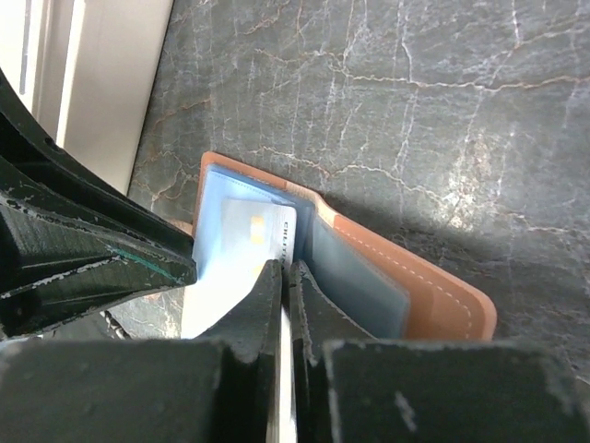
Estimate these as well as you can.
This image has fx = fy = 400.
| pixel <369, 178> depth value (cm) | 14 |
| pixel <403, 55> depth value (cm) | 13 |
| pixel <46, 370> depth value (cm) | 3 |
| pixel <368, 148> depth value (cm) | 14 |
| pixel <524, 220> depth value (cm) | 10 |
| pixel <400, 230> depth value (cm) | 13 |
